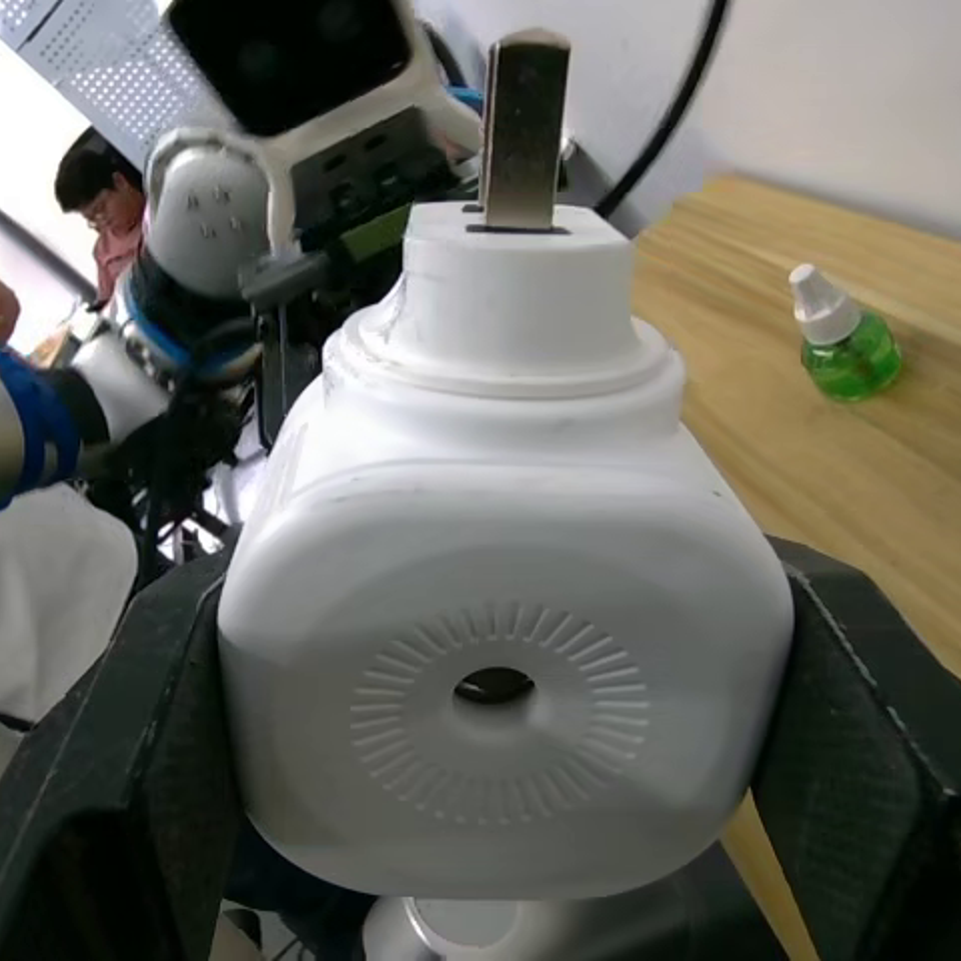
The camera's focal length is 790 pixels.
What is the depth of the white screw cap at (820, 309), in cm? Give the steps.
True span ≈ 4.4 cm
Endpoints: (789, 278), (845, 335)
Span in the image = √((845 − 789)² + (335 − 278)²) = 80 px
Depth = focal length × true span / span in the image = 790 × 4.4 / 80 = 43.5 cm
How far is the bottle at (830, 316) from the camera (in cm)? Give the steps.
True span ≈ 8.3 cm
Endpoints: (805, 265), (870, 396)
Span in the image = √((870 − 805)² + (396 − 265)²) = 146 px
Depth = focal length × true span / span in the image = 790 × 8.3 / 146 = 44.9 cm
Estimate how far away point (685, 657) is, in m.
0.074
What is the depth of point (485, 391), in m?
0.071
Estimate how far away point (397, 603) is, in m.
0.071
